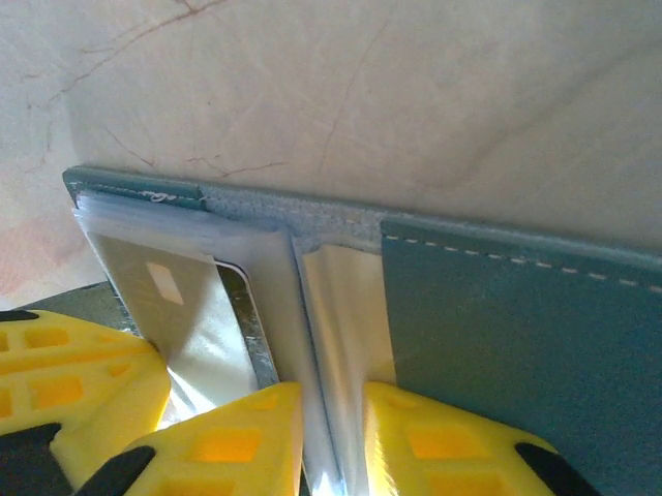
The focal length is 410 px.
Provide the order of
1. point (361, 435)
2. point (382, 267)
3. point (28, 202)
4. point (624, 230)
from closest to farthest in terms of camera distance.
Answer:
point (624, 230), point (382, 267), point (361, 435), point (28, 202)

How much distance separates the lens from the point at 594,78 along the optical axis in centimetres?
4.3

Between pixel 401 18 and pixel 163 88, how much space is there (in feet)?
0.17

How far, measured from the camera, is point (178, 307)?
0.320 ft

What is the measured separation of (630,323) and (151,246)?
0.09 meters

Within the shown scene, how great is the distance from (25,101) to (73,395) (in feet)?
0.27

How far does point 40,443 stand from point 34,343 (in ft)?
0.13

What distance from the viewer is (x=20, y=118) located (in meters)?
0.12

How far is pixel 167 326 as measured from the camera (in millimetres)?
106

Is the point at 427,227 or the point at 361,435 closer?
the point at 427,227

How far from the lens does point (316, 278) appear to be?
0.08 meters

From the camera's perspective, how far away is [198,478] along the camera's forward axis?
0.06 m

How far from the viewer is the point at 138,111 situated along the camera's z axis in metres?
0.09

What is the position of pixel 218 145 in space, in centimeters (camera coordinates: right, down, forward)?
(-2.1, -2.1, 8.0)

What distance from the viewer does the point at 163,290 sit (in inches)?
3.83

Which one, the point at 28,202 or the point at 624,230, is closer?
the point at 624,230

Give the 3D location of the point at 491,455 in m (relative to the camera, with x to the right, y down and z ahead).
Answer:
(0.025, 0.031, 0.060)
